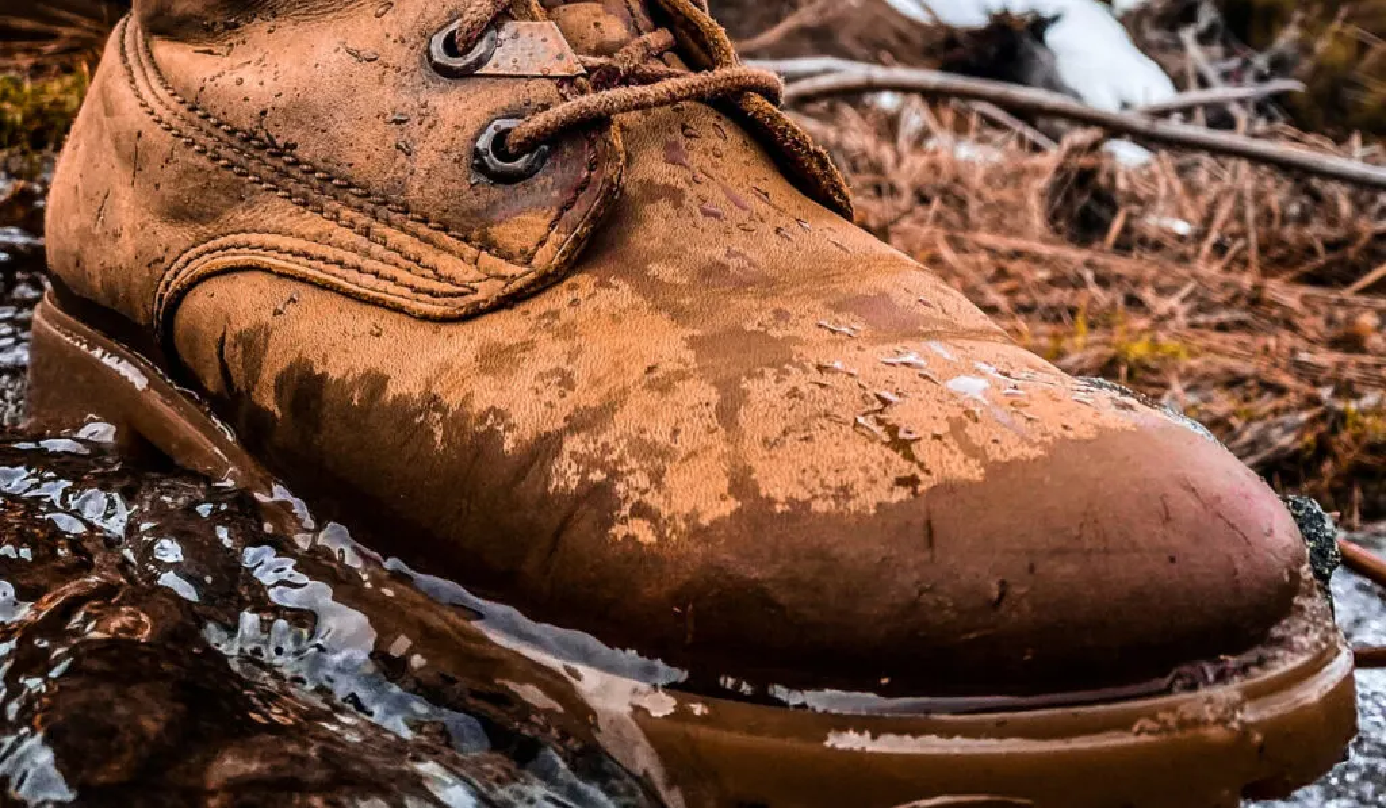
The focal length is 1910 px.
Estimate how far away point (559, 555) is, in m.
0.334
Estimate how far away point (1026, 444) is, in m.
0.324
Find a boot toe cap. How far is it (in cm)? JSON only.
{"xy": [1018, 575], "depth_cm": 31.2}
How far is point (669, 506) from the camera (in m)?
0.328
